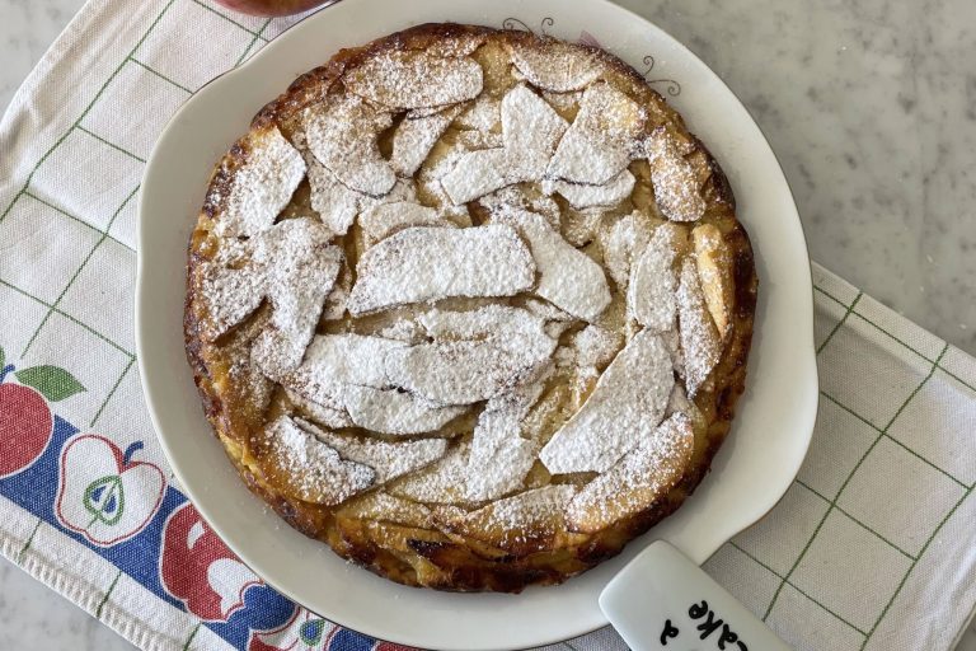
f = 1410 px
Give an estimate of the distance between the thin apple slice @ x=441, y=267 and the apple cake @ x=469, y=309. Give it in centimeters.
2.2 cm
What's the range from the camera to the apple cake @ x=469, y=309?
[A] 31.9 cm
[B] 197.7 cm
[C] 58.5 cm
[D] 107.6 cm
[C]
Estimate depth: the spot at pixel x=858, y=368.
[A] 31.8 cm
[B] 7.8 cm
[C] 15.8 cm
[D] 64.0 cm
[D]
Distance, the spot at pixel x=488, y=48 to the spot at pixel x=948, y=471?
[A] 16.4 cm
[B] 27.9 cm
[B]
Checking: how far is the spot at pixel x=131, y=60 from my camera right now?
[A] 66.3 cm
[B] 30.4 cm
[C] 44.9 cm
[A]
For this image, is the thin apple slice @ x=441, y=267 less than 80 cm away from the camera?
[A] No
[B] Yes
[B]
